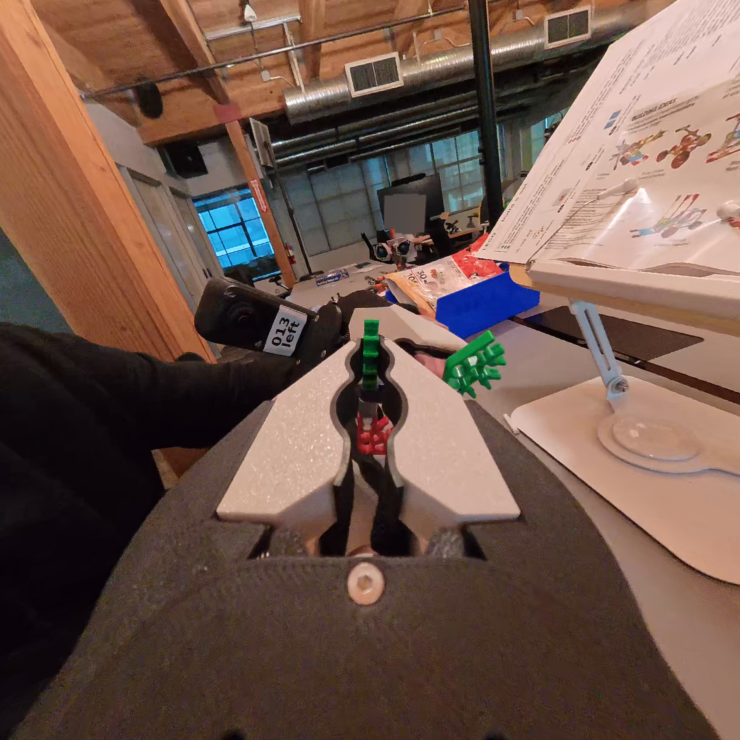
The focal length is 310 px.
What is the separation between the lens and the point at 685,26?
0.28m

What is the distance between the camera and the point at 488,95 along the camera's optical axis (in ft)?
3.06

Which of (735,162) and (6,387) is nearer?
(735,162)

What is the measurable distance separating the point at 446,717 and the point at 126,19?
5049 mm

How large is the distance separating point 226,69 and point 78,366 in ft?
18.00

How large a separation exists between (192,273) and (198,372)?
4.98 metres

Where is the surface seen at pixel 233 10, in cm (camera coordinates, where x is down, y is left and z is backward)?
(-371.9, 141.5, -321.6)

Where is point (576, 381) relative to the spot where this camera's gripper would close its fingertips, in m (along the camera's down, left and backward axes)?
(0.030, -0.274, -0.260)

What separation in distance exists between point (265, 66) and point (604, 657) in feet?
19.14

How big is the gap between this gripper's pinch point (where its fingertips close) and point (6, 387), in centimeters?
35.3

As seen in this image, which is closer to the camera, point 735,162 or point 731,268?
point 731,268

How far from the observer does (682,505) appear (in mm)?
238

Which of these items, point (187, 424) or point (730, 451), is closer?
point (730, 451)

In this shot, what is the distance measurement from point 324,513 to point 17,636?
34.6 centimetres

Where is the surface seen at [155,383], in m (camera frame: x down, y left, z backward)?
(0.017, 0.270, -0.391)

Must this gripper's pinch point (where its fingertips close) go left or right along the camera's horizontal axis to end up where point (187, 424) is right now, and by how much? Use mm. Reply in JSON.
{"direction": "left", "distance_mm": 241}

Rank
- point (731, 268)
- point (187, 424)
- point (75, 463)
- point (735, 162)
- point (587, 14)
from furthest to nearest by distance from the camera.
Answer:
point (587, 14) > point (187, 424) > point (75, 463) > point (735, 162) > point (731, 268)

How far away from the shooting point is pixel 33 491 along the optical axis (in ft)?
0.88

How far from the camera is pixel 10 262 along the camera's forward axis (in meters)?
1.97

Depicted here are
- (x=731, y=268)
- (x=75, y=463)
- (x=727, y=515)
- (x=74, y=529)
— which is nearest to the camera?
(x=731, y=268)

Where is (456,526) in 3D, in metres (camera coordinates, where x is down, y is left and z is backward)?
(0.032, -0.017, -0.063)

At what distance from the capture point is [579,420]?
34.4 centimetres

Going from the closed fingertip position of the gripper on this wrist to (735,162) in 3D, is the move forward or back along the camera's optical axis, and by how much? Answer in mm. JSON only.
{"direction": "forward", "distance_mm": 41}

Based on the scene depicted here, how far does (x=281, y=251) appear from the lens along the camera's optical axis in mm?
4854

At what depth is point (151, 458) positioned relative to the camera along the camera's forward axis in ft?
1.32

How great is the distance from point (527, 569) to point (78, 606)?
15.71 inches

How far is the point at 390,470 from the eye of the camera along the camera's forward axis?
0.239 feet
